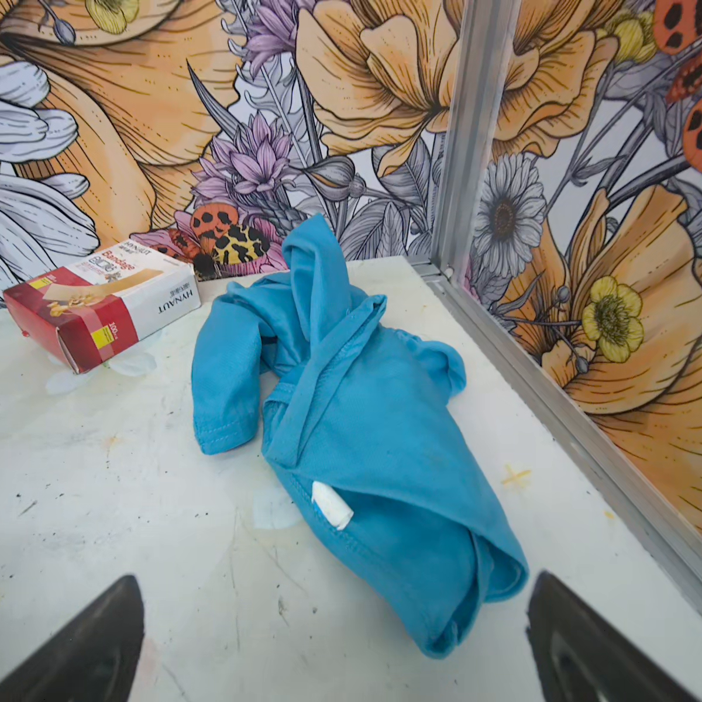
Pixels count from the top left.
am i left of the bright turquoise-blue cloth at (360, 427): yes
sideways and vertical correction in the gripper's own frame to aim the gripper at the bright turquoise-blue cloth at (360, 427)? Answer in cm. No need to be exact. 2 cm to the right; 4 cm down
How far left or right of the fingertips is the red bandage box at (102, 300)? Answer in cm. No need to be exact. 20 cm to the left
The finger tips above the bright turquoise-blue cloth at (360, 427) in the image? no
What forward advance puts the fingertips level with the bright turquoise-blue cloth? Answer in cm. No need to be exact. approx. 12 cm
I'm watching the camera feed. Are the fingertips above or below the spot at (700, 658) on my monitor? above
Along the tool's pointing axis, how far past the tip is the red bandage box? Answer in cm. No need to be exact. approx. 27 cm
